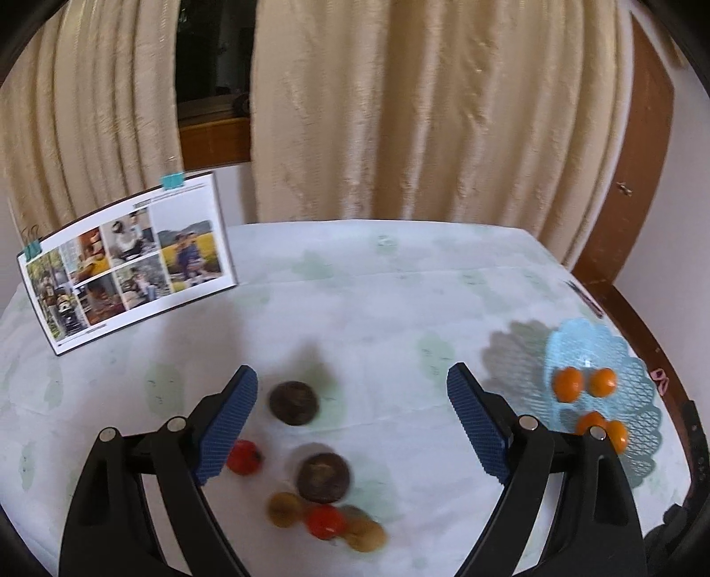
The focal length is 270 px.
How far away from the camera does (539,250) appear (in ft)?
1.547

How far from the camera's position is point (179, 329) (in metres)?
0.260

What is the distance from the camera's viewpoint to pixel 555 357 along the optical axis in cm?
23.7

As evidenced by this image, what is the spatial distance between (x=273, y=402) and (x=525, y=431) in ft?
0.584

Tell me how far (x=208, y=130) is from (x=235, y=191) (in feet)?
0.578

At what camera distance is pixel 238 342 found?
0.846 feet

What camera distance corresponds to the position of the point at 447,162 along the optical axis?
1.974 ft

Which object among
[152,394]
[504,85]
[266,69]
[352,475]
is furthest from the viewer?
[504,85]

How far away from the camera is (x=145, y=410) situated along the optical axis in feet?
0.601

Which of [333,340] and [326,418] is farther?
[333,340]

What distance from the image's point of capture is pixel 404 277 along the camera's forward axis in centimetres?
35.6

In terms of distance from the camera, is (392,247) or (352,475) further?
(392,247)

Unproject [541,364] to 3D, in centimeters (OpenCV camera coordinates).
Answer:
(22.7, 8.4, 26.2)

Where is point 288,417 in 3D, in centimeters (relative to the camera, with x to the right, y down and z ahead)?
(-4.9, 9.4, 18.9)

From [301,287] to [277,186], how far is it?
0.363 metres

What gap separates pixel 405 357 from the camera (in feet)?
0.866

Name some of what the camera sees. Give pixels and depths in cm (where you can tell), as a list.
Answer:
- photo calendar [129, 261]: 23.0 cm
- light blue lattice basket [629, 386]

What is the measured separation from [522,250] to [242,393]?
54.0 centimetres
